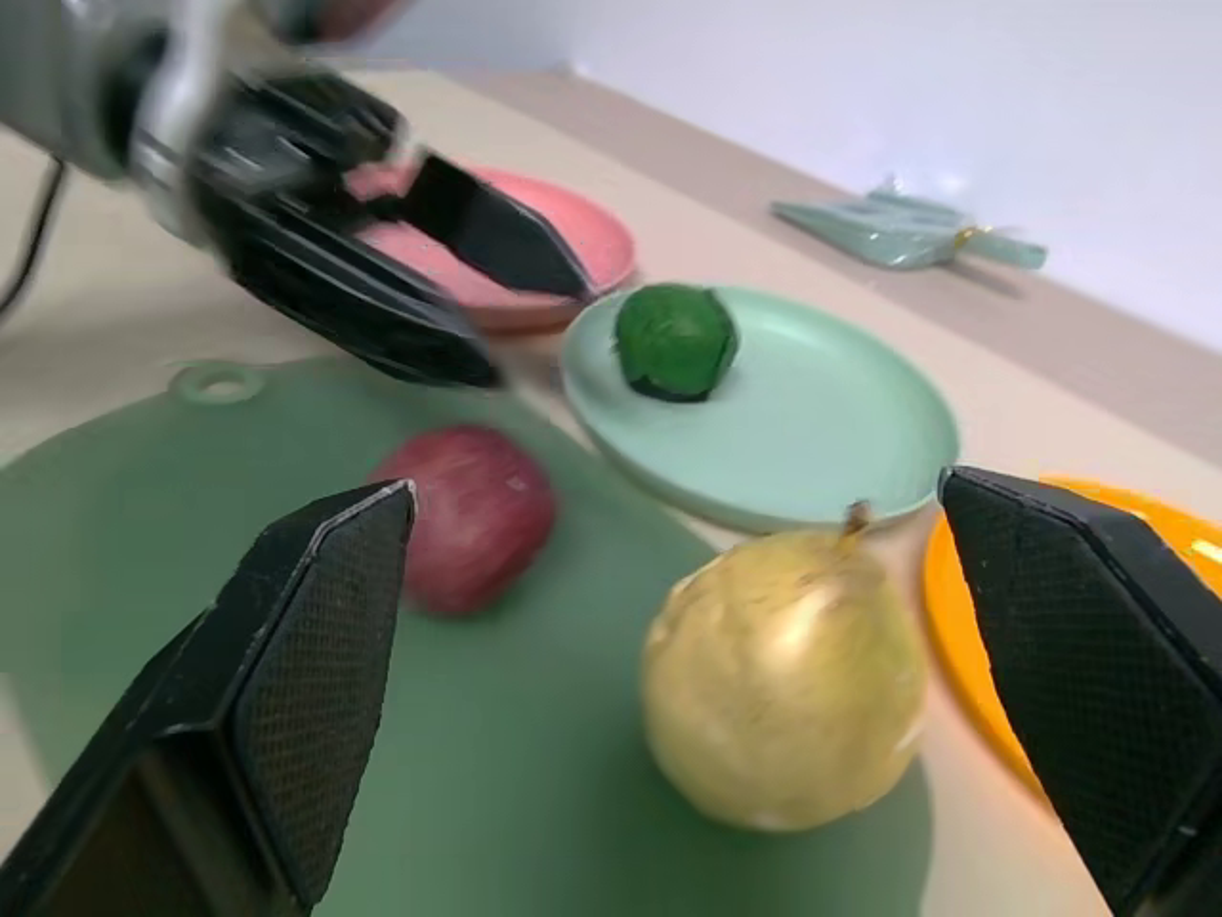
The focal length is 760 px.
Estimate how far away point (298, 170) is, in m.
0.205
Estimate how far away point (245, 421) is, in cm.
30.6
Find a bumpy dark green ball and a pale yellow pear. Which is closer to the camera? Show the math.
Bumpy dark green ball: at (676, 335), depth ≈ 35.2 cm
Pale yellow pear: at (787, 669), depth ≈ 17.0 cm
Depths: 17.0 < 35.2
Closer: pale yellow pear
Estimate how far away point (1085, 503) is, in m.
0.077
